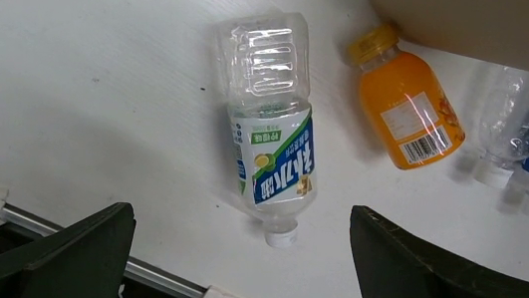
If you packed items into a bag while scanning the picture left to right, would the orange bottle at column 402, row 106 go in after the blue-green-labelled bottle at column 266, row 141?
Yes
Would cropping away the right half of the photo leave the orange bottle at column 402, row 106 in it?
No
